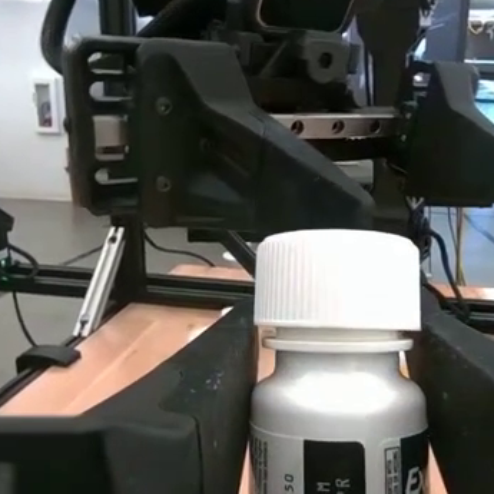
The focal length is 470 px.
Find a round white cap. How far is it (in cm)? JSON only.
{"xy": [335, 274], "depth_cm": 8.4}
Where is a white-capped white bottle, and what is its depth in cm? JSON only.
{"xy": [340, 408], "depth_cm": 7.8}
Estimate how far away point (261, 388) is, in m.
0.085
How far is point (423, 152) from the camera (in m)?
0.202
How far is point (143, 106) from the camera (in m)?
0.137
